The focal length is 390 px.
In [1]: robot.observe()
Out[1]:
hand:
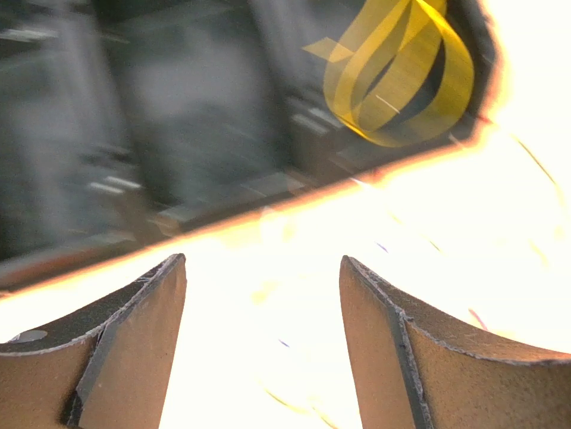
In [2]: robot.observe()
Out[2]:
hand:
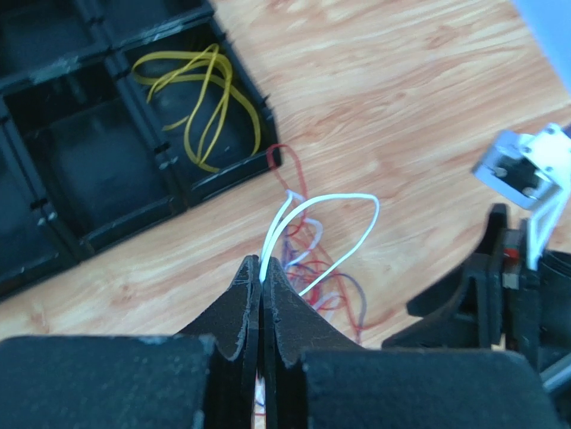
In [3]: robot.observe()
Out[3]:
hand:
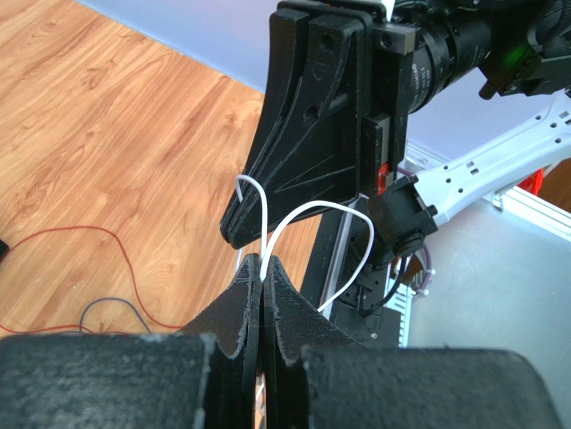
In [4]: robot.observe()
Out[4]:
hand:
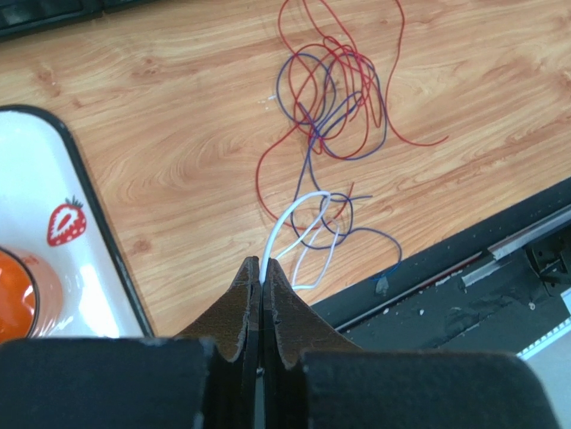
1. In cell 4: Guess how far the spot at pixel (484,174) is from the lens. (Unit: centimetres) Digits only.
48.0
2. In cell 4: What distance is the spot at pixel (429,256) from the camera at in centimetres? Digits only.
45.2
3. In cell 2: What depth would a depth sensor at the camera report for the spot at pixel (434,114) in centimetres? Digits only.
54.4
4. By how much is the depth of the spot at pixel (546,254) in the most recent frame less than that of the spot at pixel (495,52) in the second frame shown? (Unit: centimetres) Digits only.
11.1
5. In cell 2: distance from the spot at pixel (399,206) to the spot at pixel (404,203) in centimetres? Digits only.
0.8
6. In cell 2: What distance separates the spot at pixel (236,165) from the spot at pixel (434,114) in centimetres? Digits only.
29.8
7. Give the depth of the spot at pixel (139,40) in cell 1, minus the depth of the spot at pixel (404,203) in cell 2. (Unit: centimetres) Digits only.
-21.3
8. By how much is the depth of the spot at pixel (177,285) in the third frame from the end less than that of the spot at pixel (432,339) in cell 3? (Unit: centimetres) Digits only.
14.1
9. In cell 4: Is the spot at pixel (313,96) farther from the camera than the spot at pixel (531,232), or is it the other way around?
spot at pixel (531,232)
